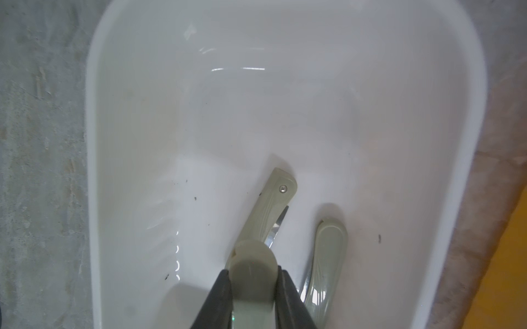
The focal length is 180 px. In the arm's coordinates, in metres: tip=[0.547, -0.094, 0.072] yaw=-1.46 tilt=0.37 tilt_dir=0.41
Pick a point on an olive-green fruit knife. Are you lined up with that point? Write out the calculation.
Olive-green fruit knife: pixel (252, 271)
Going straight down, the gripper lands at: (257, 276)
Gap right in the picture ≈ 0.000 m
Gap up in the picture ≈ 0.012 m
Picture right, in the arm's axes = (cos(yaw), sin(yaw)) = (cos(-1.46), sin(-1.46)) = (0.111, -0.994)
Picture up, in the arm's axes = (-sin(yaw), cos(yaw)) = (0.994, 0.111)
Move = gap right × picture right + gap up × picture up = 0.000 × (0.111, -0.994) + 0.012 × (0.994, 0.111) = (0.012, 0.001) m
Target = tip + move = (0.547, -0.094) + (0.012, 0.001) = (0.559, -0.093) m
Length of the move = √(0.012² + 0.001²) = 0.012 m
Lined up (within 0.02 m)? 0.012 < 0.02, so yes
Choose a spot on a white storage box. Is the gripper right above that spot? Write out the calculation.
White storage box: pixel (93, 171)
Going straight down, the gripper lands at: (257, 276)
Gap right in the picture ≈ -0.080 m
Gap up in the picture ≈ 0.052 m
Picture right, in the arm's axes = (cos(yaw), sin(yaw)) = (cos(-1.46), sin(-1.46)) = (0.111, -0.994)
Picture up, in the arm's axes = (-sin(yaw), cos(yaw)) = (0.994, 0.111)
Move = gap right × picture right + gap up × picture up = -0.080 × (0.111, -0.994) + 0.052 × (0.994, 0.111) = (0.043, 0.085) m
Target = tip + move = (0.547, -0.094) + (0.043, 0.085) = (0.590, -0.009) m
Length of the move = √(0.043² + 0.085²) = 0.095 m
Lined up (within 0.02 m)? 0.095 ≥ 0.02, so no
